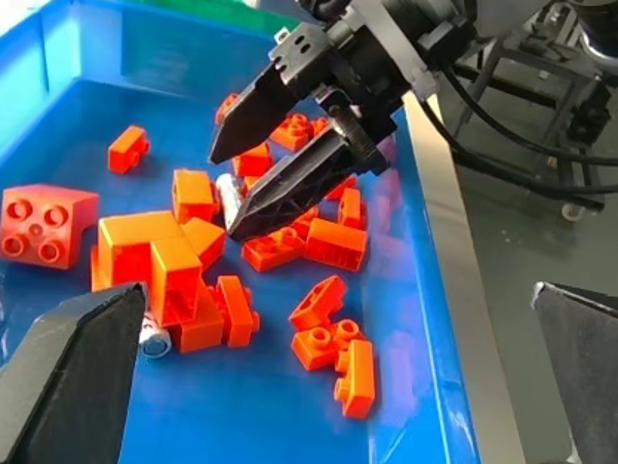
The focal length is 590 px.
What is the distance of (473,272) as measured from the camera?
349mm

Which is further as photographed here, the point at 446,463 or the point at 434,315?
the point at 434,315

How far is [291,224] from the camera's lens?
32.1 centimetres

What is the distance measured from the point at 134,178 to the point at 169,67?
0.128 m

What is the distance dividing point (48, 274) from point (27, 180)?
0.075m

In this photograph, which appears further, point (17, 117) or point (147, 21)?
point (147, 21)

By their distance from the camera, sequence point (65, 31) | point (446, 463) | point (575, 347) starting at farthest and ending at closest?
point (65, 31) > point (446, 463) > point (575, 347)

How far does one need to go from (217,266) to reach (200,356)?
2.30 inches

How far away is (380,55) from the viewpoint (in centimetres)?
27.1

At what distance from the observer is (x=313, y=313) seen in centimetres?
26.5

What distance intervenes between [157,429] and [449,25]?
8.22 inches

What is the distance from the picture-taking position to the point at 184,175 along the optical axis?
0.321 meters

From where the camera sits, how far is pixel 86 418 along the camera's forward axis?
74 millimetres

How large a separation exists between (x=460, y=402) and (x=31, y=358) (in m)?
0.147

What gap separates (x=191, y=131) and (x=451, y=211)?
0.606ft

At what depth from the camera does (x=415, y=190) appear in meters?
0.282

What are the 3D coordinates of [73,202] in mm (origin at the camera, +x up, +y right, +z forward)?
(13, -103, 254)

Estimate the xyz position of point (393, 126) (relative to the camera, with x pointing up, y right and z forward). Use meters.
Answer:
(0.052, 0.041, 0.295)

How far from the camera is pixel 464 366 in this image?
279 mm

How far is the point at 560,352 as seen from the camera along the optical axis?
0.095m

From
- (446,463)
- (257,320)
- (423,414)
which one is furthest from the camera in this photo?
(257,320)

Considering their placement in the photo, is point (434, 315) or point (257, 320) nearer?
point (434, 315)

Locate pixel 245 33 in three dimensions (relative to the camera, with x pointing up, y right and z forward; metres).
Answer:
(0.139, -0.045, 0.422)
